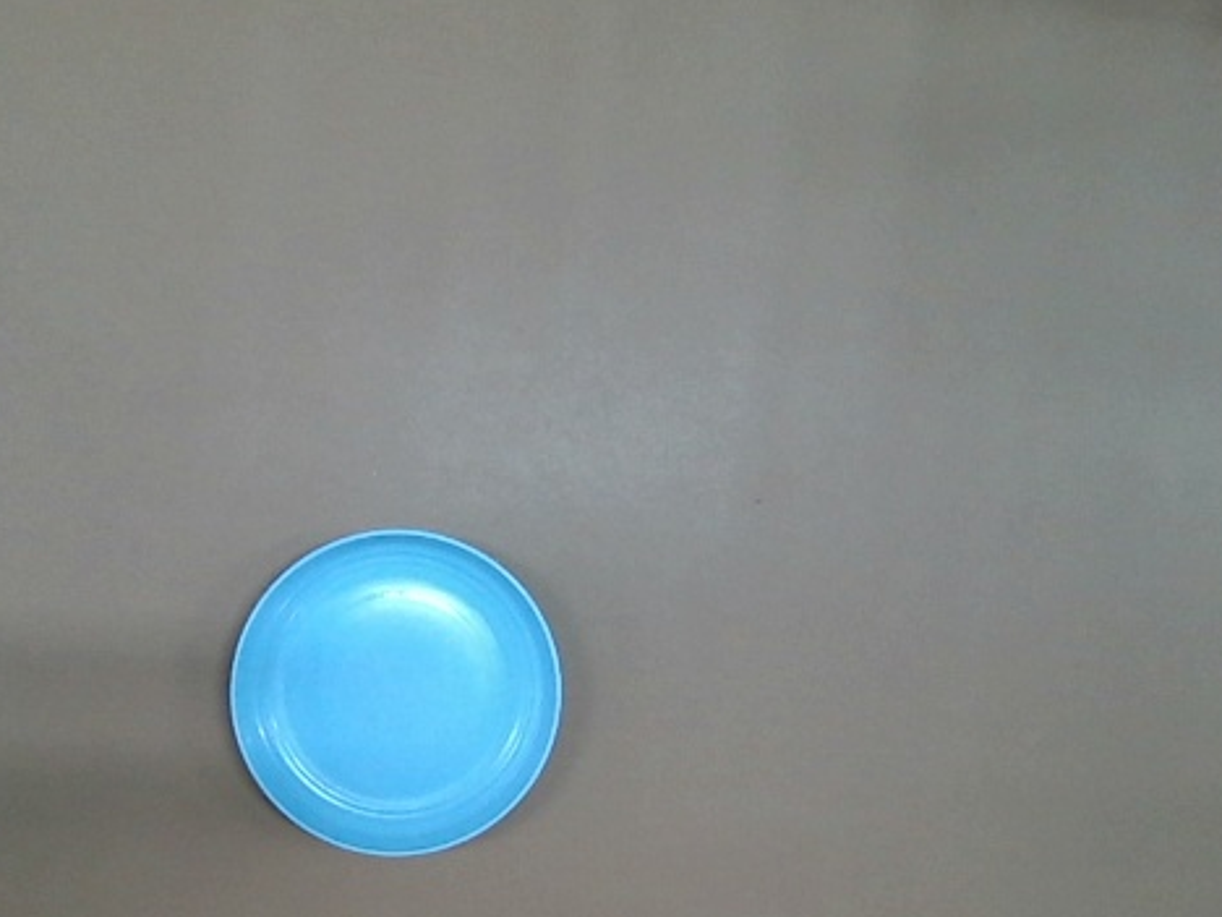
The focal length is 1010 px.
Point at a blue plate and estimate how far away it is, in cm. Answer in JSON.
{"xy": [392, 693], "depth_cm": 62.4}
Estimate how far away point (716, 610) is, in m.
0.641
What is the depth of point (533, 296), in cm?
61.7
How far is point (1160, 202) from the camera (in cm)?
64.2
